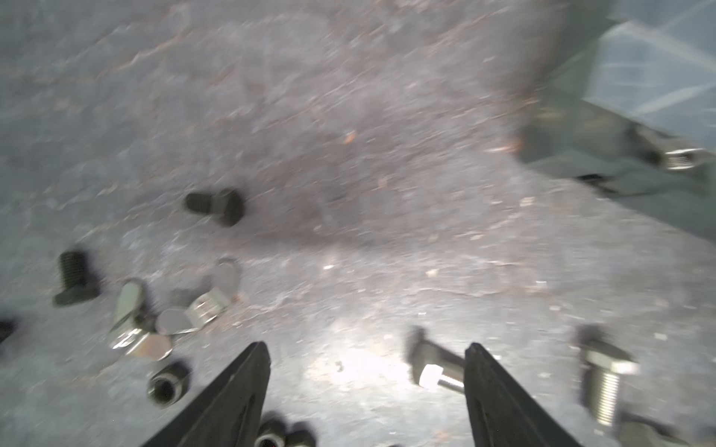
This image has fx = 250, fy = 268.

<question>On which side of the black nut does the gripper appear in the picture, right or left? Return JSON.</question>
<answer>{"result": "right"}</answer>
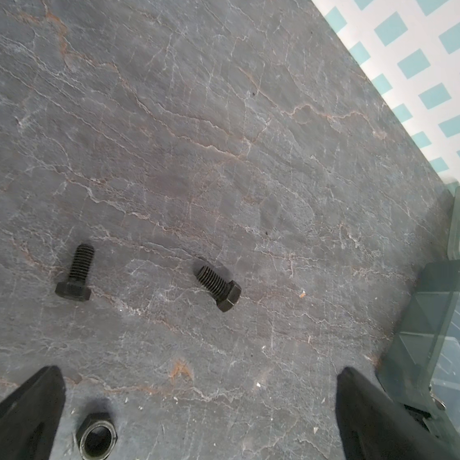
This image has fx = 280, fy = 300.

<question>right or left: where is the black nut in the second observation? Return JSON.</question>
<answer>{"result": "left"}</answer>
